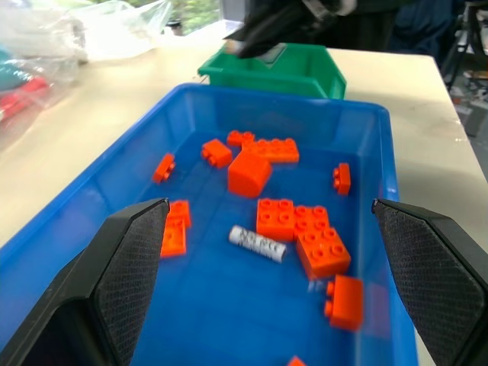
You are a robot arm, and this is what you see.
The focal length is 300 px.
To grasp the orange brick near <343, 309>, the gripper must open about 0.022 meters.
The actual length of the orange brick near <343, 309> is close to 0.032 meters.
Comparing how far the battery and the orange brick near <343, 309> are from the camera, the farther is the battery.
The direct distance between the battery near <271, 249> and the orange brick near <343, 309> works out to 0.064 meters.
